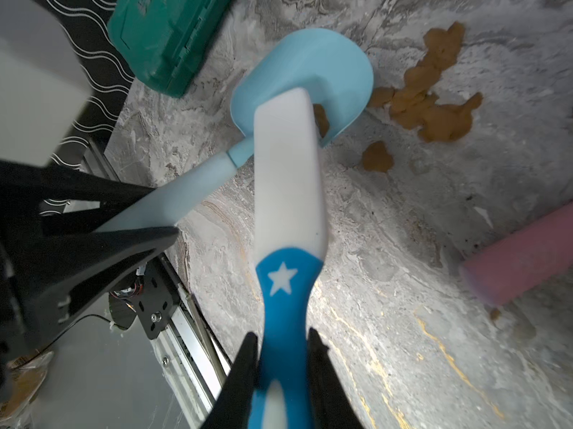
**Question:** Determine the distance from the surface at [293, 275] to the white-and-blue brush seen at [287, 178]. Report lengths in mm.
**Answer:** 43 mm

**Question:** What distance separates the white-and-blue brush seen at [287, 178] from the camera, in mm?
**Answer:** 112 mm

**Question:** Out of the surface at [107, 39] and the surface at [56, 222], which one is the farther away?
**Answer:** the surface at [107, 39]

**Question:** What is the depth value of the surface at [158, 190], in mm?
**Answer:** 145 mm

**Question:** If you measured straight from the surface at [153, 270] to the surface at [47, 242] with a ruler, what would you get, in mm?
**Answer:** 245 mm

